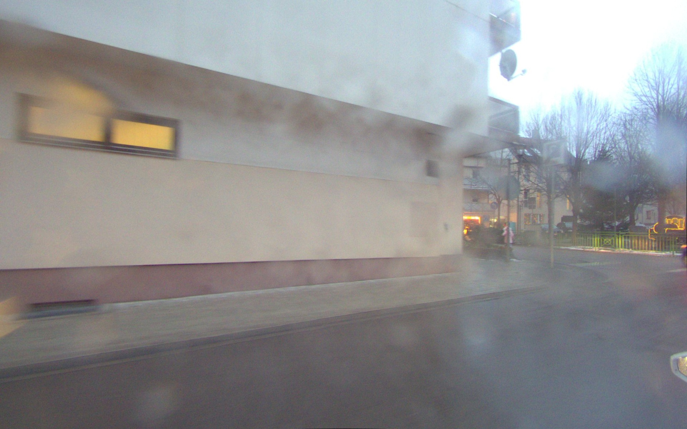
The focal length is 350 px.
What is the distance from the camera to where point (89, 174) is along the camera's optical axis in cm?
569

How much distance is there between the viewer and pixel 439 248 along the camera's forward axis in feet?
32.2

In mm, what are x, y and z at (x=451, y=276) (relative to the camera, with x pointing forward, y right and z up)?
(9111, 2711, -1475)

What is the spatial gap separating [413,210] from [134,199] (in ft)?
20.8

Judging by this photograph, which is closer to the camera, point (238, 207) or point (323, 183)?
point (238, 207)

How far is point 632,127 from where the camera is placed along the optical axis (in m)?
20.7

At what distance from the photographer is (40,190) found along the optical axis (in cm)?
536

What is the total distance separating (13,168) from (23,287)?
169 centimetres

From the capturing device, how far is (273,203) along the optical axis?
23.9 ft

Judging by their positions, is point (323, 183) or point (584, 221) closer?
point (323, 183)

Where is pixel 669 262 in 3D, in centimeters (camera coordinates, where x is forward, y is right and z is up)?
(1255, 1152, -157)

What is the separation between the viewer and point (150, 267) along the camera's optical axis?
612 cm

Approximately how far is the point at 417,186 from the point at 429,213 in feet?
2.72

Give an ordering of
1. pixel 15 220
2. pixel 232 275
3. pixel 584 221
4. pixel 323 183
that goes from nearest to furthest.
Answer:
pixel 15 220, pixel 232 275, pixel 323 183, pixel 584 221

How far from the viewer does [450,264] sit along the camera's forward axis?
10050 mm

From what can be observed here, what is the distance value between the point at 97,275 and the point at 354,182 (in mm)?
5265

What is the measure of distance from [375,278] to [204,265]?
12.6ft

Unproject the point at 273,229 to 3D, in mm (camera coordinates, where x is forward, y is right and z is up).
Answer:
(7279, -1504, -241)

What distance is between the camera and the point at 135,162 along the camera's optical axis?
5.99m

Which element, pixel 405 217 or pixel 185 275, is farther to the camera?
pixel 405 217

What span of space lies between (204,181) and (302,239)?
2.27 metres

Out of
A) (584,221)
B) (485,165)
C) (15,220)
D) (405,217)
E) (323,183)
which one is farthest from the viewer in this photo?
(485,165)

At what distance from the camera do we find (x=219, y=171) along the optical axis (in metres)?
6.71
